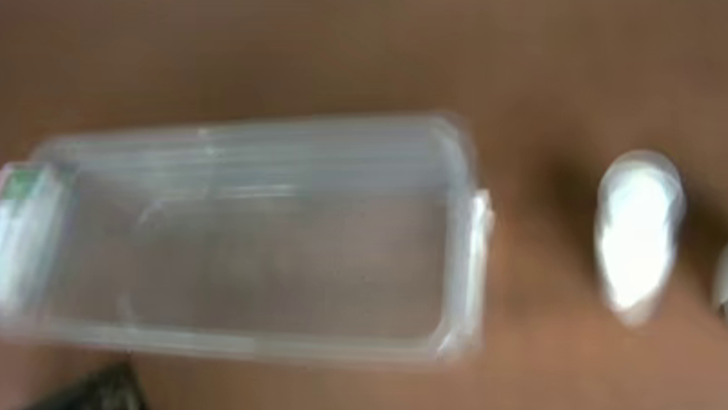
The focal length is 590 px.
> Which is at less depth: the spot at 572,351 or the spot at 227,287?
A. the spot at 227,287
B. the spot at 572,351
B.
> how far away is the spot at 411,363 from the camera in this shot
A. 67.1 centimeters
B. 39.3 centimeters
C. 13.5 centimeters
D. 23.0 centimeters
B.
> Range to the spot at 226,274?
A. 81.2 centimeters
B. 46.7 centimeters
B.
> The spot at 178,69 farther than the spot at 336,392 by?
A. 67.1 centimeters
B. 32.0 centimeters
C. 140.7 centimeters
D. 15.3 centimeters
D.
